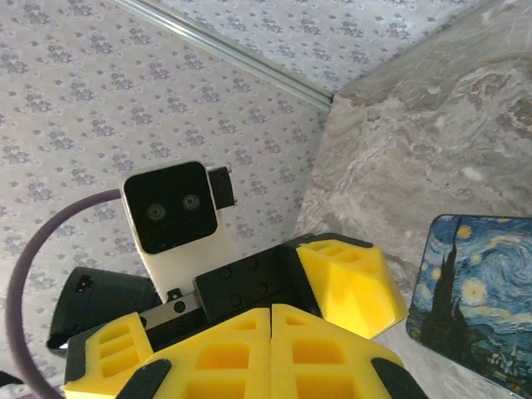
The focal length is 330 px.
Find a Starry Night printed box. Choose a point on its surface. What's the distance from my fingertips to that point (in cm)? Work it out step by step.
Where the fingertips would meet: pixel (270, 322), depth ≈ 9.3 cm
Starry Night printed box: pixel (471, 301), depth ≈ 27.2 cm
Forward = object depth - fingertip depth = 27.2 - 9.3 = 17.9 cm
Right of the fingertips ≈ 17.2 cm
Down from the fingertips ≈ 5.0 cm
Distance = √(forward² + right² + down²) = √(17.9² + 17.2² + 5.0²) = 25.3 cm
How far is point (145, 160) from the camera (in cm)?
74.7
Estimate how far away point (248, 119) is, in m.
0.839
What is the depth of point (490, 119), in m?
0.401
